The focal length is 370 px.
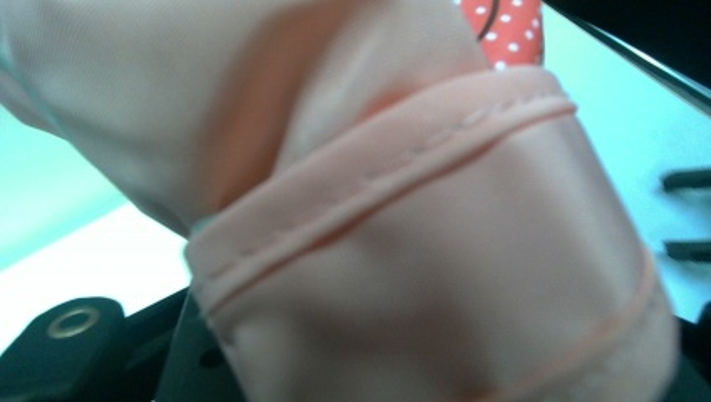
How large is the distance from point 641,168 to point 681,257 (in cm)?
10.0

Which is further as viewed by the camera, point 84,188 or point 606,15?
point 606,15

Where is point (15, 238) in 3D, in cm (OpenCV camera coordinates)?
(-30.1, 3.3, 32.1)

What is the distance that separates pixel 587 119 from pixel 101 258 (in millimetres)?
508

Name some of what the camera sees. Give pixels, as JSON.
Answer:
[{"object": "glove", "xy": [505, 34]}]

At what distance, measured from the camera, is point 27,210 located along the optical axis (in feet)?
1.09

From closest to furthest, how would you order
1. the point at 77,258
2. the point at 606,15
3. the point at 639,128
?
the point at 77,258 < the point at 639,128 < the point at 606,15

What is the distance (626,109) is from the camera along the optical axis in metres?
0.41

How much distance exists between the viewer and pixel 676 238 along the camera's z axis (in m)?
0.34

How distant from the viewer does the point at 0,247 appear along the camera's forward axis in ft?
1.04

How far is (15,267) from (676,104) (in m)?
0.69

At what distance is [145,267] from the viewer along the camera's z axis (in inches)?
12.23

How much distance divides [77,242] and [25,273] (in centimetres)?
4.5

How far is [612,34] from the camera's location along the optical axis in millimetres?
479

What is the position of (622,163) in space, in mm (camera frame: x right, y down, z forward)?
(279, -40, 377)

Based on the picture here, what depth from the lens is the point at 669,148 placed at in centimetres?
38.9

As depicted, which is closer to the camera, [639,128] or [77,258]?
[77,258]

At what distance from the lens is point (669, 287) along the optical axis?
31.9cm
